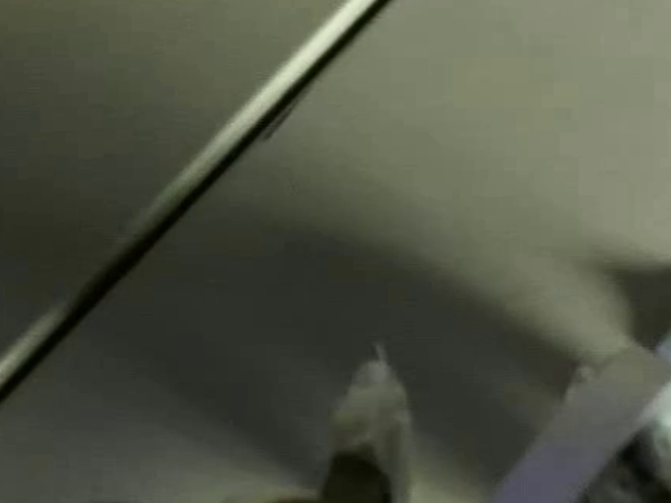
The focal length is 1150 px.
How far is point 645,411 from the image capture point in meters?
0.16

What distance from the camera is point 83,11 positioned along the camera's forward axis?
0.26 metres

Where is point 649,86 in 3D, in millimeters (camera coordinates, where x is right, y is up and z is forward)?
(58, 30, 221)

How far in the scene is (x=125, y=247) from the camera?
0.22 m

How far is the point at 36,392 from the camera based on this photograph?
20.8 cm

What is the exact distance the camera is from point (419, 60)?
237mm

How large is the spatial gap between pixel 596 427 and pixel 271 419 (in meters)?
0.06

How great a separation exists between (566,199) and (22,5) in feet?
0.43

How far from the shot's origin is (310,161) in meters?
0.23

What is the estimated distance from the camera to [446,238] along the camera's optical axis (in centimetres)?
21.2

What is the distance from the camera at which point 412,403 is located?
19.4 centimetres

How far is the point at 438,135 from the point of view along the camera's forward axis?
0.740 ft

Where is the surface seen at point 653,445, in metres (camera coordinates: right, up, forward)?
(0.044, -0.027, 0.161)

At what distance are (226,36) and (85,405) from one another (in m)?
0.09

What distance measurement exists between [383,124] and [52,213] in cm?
6.8

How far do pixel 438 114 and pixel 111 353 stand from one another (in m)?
0.08

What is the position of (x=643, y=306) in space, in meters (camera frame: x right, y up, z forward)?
(0.051, -0.010, 0.197)
